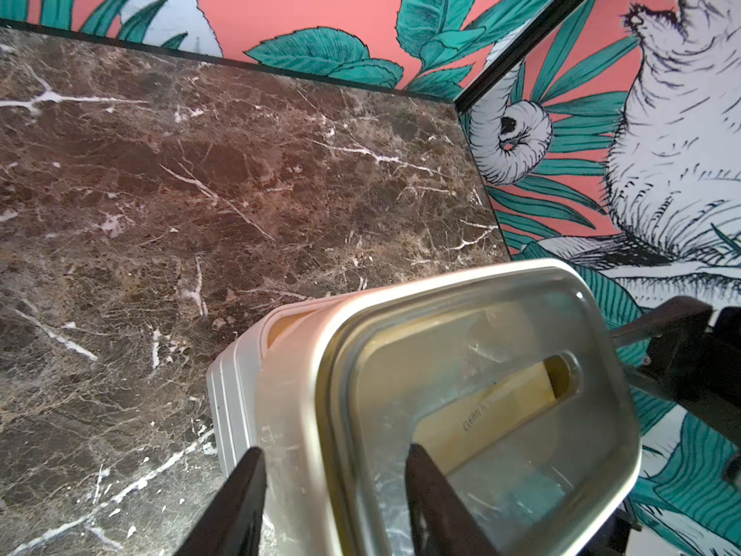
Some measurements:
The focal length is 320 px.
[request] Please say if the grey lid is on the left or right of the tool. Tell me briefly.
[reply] The side of the gripper that the grey lid is on is the right.
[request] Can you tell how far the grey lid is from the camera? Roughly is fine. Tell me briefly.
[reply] The distance between the lens and the grey lid is 130 millimeters.
